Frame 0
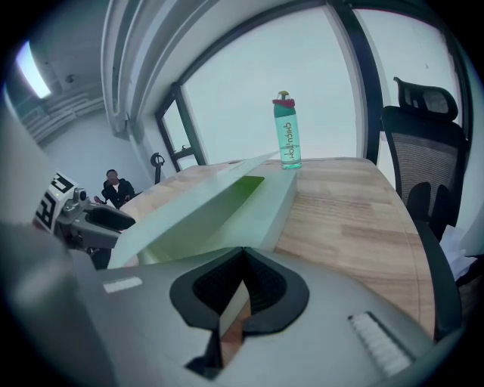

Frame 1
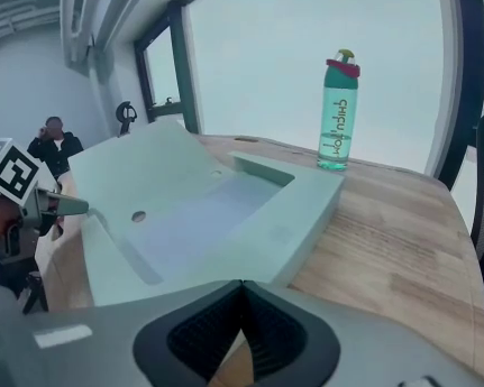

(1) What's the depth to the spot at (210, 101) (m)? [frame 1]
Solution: 1.2 m
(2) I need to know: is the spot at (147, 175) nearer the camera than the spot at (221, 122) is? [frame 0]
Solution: no
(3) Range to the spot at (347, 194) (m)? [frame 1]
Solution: 0.3 m
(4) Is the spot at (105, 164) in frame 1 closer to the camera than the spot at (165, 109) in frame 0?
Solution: yes
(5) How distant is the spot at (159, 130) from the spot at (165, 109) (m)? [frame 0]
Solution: 0.5 m
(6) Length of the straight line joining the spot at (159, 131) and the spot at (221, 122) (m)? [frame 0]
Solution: 1.5 m
